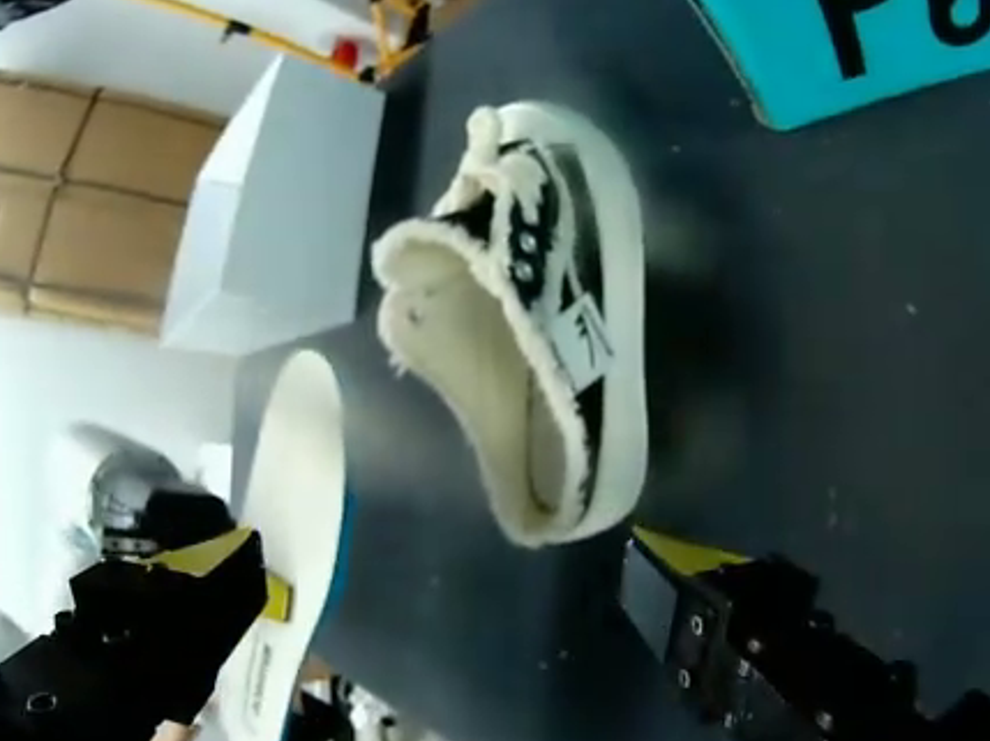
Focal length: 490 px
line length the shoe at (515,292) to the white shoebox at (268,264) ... 0.31 m
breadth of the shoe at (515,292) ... 0.13 m
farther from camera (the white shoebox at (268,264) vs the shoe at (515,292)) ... the white shoebox
